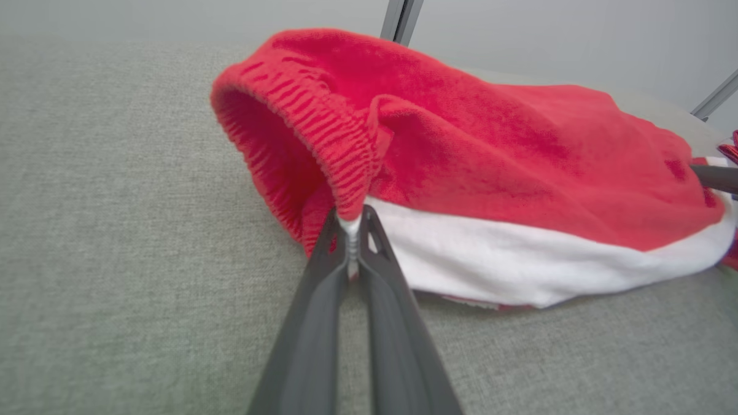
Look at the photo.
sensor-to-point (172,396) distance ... 9.2 cm.
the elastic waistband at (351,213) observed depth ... 8.9 cm.
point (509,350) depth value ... 12.7 cm.
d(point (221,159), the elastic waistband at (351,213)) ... 10.3 cm.
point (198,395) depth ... 9.4 cm.
